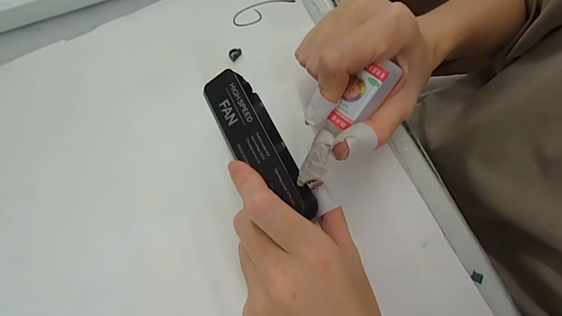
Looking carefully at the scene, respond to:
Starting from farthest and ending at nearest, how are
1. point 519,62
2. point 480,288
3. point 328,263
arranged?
point 519,62 > point 480,288 > point 328,263

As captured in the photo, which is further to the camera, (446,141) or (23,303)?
(446,141)

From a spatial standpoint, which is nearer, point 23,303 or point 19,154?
point 23,303

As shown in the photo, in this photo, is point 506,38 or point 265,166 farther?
point 506,38

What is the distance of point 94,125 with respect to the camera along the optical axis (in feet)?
0.78

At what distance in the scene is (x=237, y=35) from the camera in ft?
0.79

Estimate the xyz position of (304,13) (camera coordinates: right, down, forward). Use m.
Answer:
(0.020, -0.123, 0.248)

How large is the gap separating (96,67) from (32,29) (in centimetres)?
7.5

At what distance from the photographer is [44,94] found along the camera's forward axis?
0.783ft

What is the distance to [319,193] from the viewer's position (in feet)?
0.64

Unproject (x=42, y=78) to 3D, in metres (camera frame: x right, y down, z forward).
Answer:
(-0.197, -0.066, 0.241)

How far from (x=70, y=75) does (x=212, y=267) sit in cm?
19.9

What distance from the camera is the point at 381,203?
208 mm

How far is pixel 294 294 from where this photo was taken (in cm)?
13.4

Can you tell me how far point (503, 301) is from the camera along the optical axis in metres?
0.19

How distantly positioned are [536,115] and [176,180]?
0.26 metres

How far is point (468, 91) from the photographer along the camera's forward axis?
336 mm

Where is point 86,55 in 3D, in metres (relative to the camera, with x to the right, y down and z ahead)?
(-0.166, -0.087, 0.248)

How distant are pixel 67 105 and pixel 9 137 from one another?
0.152 ft

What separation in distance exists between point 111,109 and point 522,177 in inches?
12.36

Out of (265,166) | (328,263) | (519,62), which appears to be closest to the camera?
(328,263)

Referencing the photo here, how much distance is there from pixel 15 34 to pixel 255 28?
21.3 cm

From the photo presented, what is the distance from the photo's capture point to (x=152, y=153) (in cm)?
23.1
